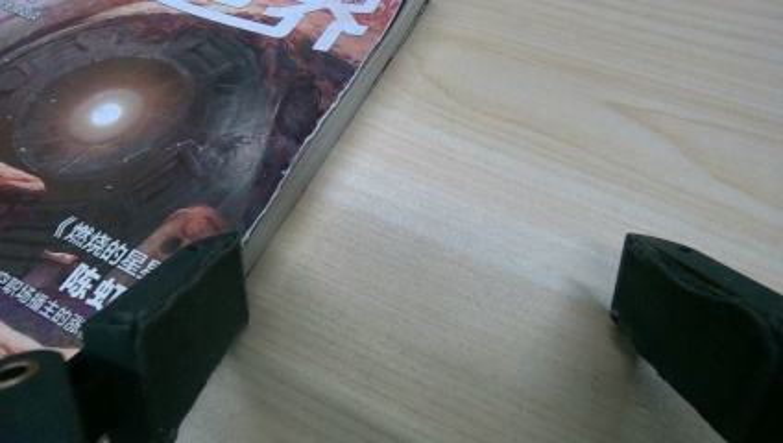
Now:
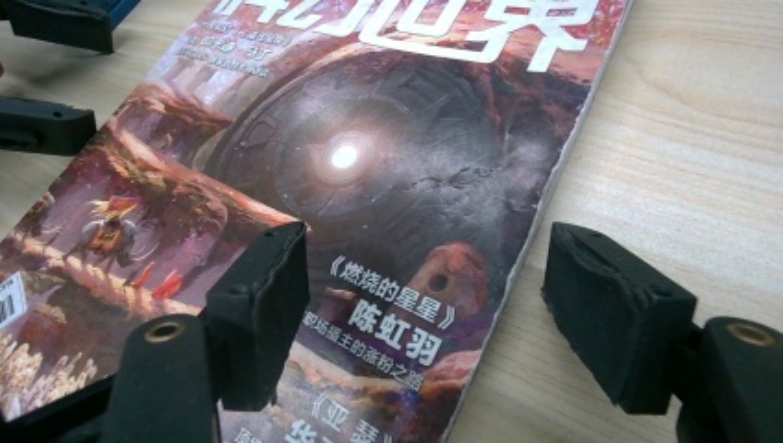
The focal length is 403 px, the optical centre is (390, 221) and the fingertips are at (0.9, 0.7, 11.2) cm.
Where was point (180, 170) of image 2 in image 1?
out of view
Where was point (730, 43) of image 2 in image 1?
[493, 52]
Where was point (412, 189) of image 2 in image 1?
[170, 151]
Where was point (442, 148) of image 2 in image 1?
[211, 113]
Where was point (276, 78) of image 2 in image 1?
[46, 23]
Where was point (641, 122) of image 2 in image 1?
[411, 109]
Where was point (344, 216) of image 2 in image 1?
[89, 174]
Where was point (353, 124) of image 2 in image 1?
[126, 82]
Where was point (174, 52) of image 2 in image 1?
out of view
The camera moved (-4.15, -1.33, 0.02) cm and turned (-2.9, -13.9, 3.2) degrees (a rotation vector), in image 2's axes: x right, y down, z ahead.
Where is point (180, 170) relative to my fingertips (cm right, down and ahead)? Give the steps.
In image 1: out of view, so can't triangulate
Depth ≈ 15.3 cm
Right of the camera = (x - centre x) · depth / focal length = (180 - 390) · 15.3 / 403 = -8.0 cm
Down from the camera = (y - centre y) · depth / focal length = (170 - 221) · 15.3 / 403 = -1.9 cm
Offset = (right, down, depth) - fingertips = (-8.0, -1.9, 15.3) - (0.9, 0.7, 11.2) = (-8.9, -2.6, 4.1) cm
Would the fingertips close on that exact spot? no
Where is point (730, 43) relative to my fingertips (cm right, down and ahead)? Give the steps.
In image 1: (493, 52)
Lens distortion: small
With the camera's turn undone = (493, 52) rotated by (2.9, 13.9, -3.2) degrees = (599, 0)
Shift in x = 599 - 730 = -131 px
Pixels from centre = 599 - 390 = 209 px
Depth = (focal length · move right - pixels from centre · move ahead) / shift = (403 · (-4.15) - 209 · 0.02) / (-131) = (-1672.45 - 4.18) / (-131) = -1676.63 / (-131) = 12.8 cm
Right of the camera = (x - centre x) · depth / focal length = (730 - 390) · 12.8 / 403 = 10.8 cm
Down from the camera = (y - centre y) · depth / focal length = (43 - 221) · 12.8 / 403 = -5.7 cm
Offset = (right, down, depth) - fingertips = (10.8, -5.7, 12.8) - (0.9, 0.7, 11.2) = (9.9, -6.4, 1.6) cm
Would the fingertips close on that exact spot? no
